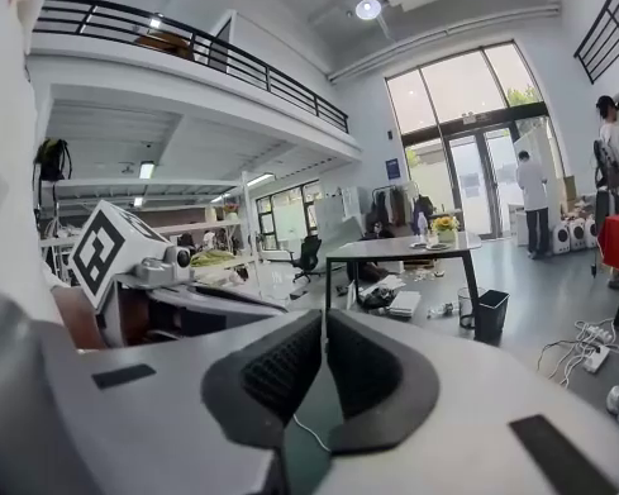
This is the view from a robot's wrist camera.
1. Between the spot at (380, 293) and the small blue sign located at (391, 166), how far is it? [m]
The distance is about 3.27m.
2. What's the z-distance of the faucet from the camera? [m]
I don't see a faucet.
